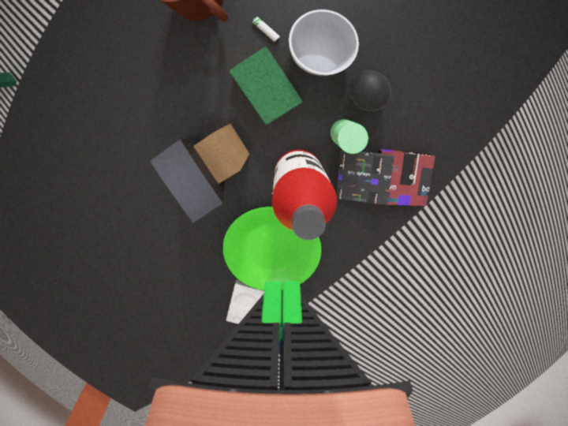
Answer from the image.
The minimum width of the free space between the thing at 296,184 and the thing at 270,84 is 0.05 m.
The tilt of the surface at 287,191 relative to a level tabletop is 59°.
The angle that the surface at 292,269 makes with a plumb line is 62°.
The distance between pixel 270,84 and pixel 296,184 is 0.15 m.
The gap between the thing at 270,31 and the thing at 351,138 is 0.14 m.
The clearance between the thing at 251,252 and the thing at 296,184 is 0.02 m.
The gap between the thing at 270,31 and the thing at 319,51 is 0.02 m.
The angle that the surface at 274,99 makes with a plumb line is 90°.
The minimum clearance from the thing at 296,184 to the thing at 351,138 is 0.04 m.
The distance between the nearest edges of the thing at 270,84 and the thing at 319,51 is 0.02 m.
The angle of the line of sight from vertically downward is 23°.
